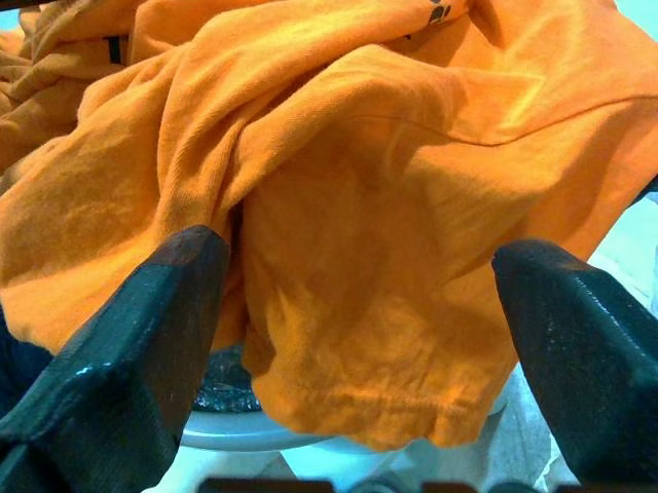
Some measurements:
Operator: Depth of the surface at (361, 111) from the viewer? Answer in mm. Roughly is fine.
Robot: About 111 mm.
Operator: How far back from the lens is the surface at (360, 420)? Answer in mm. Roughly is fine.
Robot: It's 160 mm away.
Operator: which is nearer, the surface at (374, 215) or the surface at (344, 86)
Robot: The closer one is the surface at (344, 86).
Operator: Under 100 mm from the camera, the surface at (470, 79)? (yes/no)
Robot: no
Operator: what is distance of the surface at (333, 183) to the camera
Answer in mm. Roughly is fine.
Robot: Roughly 129 mm from the viewpoint.
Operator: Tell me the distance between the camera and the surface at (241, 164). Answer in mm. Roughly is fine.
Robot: Approximately 110 mm.
